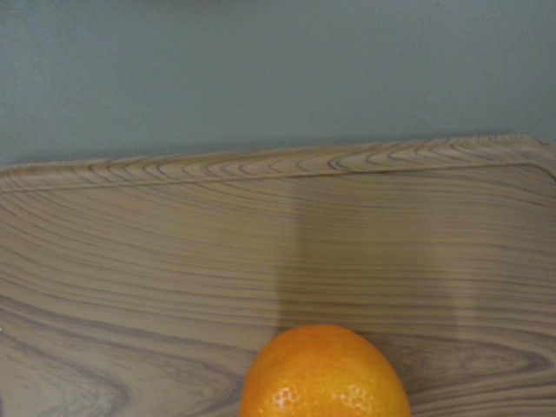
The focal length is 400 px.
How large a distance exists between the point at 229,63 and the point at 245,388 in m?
0.150

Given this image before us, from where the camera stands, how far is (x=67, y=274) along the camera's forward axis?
0.196m

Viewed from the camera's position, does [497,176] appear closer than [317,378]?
No

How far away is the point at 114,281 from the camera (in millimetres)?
195

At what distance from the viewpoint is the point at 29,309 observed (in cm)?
19.8

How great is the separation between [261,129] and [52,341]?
0.146 m

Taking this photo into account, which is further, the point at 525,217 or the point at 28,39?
the point at 28,39

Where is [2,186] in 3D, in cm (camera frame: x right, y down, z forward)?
(-13.5, -1.2, 19.7)

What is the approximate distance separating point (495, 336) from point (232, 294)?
12.3cm

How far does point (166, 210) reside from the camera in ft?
0.632

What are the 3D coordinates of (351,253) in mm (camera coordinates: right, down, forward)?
(34, 20, 188)

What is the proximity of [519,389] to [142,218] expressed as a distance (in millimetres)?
194

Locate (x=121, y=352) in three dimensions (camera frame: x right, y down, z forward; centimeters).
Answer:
(-7.6, 6.8, 19.6)

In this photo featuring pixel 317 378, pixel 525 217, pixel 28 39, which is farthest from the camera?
pixel 28 39

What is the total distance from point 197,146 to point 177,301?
7.7cm

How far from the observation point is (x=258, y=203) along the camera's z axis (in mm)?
190

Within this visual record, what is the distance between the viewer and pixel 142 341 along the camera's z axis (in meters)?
0.195

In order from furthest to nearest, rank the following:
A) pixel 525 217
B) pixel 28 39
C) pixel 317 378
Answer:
pixel 28 39
pixel 525 217
pixel 317 378

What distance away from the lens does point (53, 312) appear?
19.7 cm

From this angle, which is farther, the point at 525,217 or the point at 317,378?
the point at 525,217

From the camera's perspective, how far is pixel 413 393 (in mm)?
188

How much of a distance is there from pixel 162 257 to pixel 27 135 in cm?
9.6

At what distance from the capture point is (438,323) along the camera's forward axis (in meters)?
0.187
